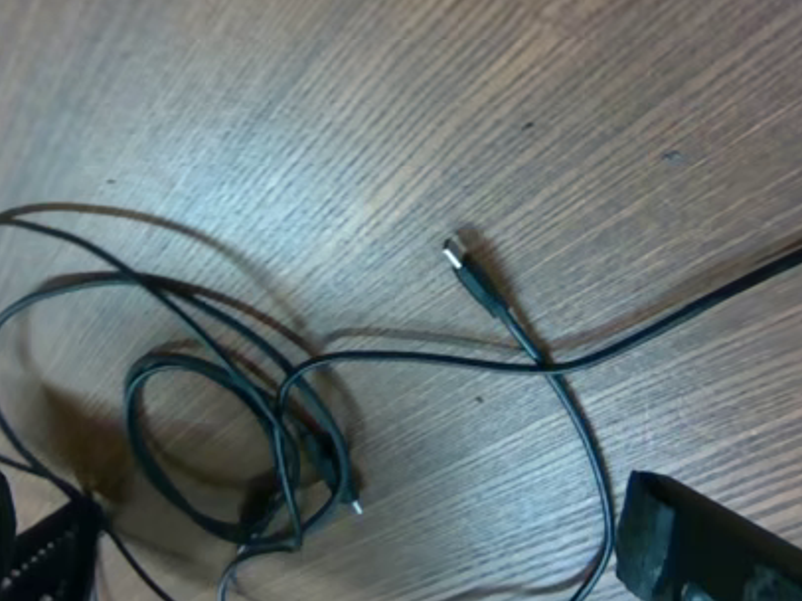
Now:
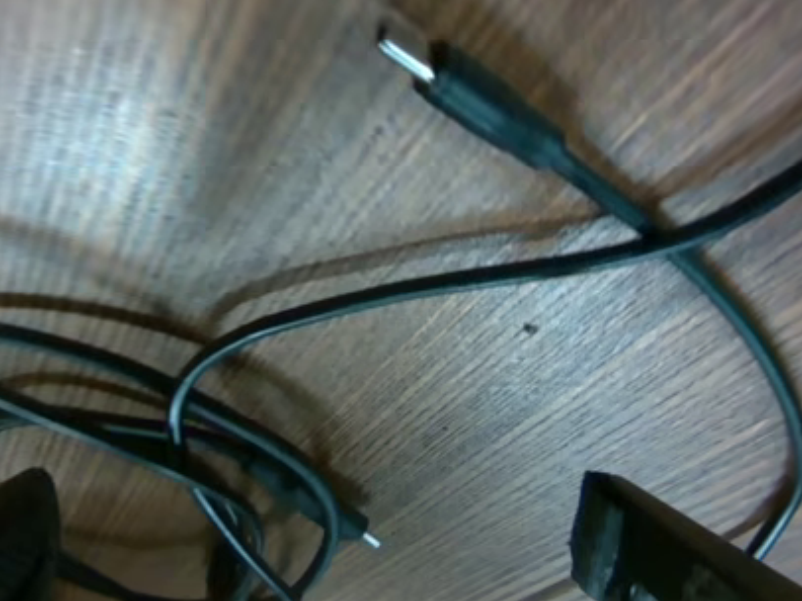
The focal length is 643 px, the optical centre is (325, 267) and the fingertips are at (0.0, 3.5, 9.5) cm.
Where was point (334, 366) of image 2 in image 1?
[374, 389]
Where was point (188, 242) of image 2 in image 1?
[328, 299]
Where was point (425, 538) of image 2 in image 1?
[389, 528]
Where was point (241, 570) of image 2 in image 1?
[268, 513]
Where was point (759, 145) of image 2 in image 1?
[593, 339]
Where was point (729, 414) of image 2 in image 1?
[574, 486]
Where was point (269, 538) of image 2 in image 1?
[297, 493]
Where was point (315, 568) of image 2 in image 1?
[318, 516]
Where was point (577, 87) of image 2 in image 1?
[521, 289]
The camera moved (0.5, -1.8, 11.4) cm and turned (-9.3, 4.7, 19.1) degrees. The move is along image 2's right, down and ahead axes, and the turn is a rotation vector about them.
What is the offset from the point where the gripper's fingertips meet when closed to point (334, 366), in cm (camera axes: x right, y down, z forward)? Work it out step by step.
Same point in image 1: (374, 389)
Lens distortion: small
Corrected for the turn = (374, 389) rotated by (9.3, -4.7, -19.1) degrees = (341, 271)
Parallax in y = 271 - 366 = -95 px
Pixels from centre = 271 - 267 = 4 px
Depth = (focal length * move down - pixels from centre * move ahead) / parallax = (643 * (-1.8) - 4 * 11.4) / (-95) = (-1157.4 - 45.6) / (-95) = -1203 / (-95) = 12.7 cm
Right of the camera = (x - centre x) * depth / focal length = (334 - 325) * 12.7 / 643 = 0.2 cm
Down from the camera = (y - centre y) * depth / focal length = (366 - 267) * 12.7 / 643 = 2.0 cm
Offset = (right, down, depth) - fingertips = (0.2, 2.0, 12.7) - (0.0, 3.5, 9.5) = (0.2, -1.5, 3.2) cm
Between the fingers? no
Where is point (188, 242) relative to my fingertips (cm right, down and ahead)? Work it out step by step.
Same point in image 1: (328, 299)
Lens distortion: small
Corrected for the turn = (328, 299) rotated by (9.3, -4.7, -19.1) degrees = (269, 202)
Parallax in x = 269 - 188 = 81 px
Pixels from centre = 269 - 325 = -56 px
Depth = (focal length * move right - pixels from centre * move ahead) / parallax = (643 * 0.5 - (-56) * 11.4) / 81 = (321.5 - (-638.4)) / 81 = 959.9 / 81 = 11.9 cm
Right of the camera = (x - centre x) * depth / focal length = (188 - 325) * 11.9 / 643 = -2.5 cm
Down from the camera = (y - centre y) * depth / focal length = (242 - 267) * 11.9 / 643 = -0.5 cm
Offset = (right, down, depth) - fingertips = (-2.5, -0.5, 11.9) - (0.0, 3.5, 9.5) = (-2.5, -4.0, 2.4) cm
Between the fingers? no
